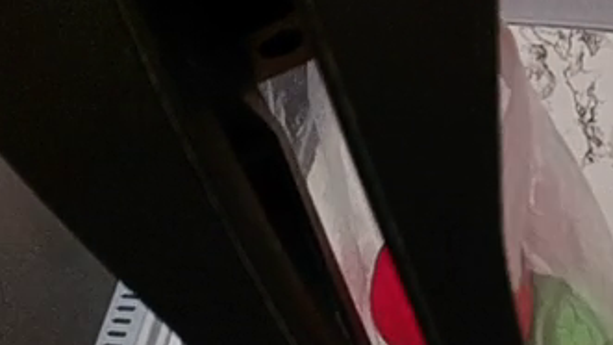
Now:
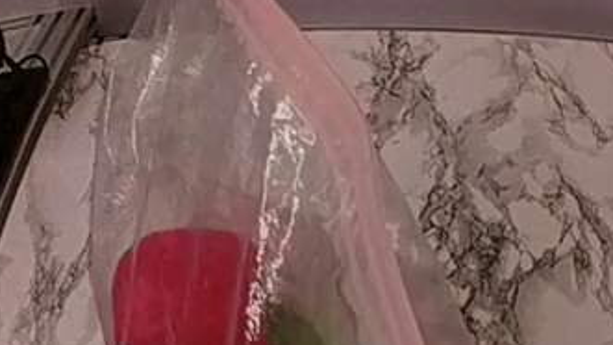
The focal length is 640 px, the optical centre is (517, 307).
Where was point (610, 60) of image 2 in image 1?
out of view
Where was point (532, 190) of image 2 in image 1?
out of view
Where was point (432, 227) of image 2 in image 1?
out of view
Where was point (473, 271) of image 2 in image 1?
out of view
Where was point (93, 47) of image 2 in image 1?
hidden
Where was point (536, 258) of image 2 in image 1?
out of view
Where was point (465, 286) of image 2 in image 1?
out of view
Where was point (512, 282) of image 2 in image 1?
out of view
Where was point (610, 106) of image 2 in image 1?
out of view
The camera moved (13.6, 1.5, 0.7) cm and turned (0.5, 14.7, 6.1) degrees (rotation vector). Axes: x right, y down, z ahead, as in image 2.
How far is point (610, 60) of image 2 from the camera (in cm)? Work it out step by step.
Match in image 1: out of view, so can't triangulate
Estimated depth ≈ 65.6 cm
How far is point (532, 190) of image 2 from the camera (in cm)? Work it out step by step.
Match in image 1: out of view, so can't triangulate
Estimated depth ≈ 53.3 cm
